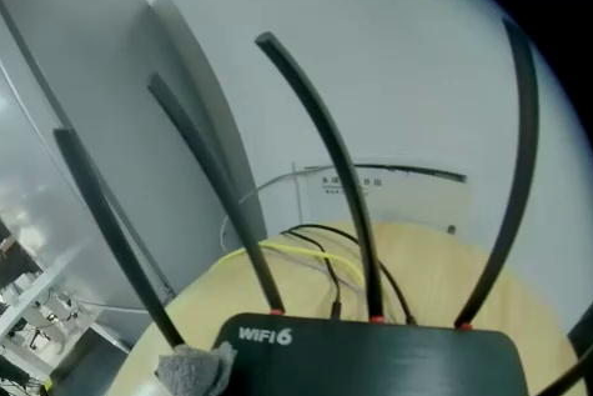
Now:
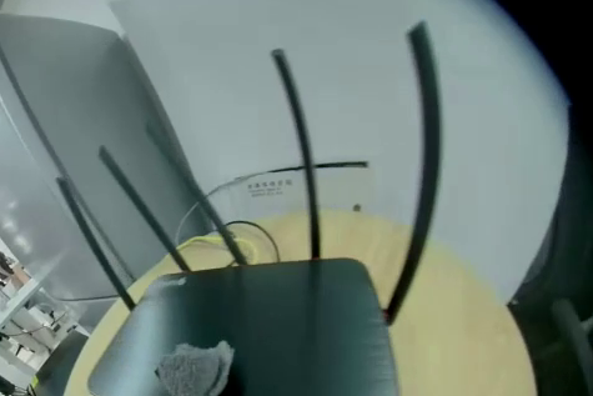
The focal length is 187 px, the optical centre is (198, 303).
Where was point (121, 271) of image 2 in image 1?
[157, 281]
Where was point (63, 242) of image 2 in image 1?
[80, 238]
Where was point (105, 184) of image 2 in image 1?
[138, 163]
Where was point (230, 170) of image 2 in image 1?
[299, 157]
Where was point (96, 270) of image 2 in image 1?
[124, 276]
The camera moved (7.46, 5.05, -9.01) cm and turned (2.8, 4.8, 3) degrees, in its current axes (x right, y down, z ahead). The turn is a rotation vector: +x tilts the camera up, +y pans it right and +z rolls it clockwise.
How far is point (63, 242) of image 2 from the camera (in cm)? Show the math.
In image 1: (80, 238)
Lens distortion: too large to triangulate
Depth ≈ 36.8 cm
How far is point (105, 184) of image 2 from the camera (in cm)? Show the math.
In image 1: (138, 163)
Lens distortion: too large to triangulate
Depth ≈ 37.8 cm
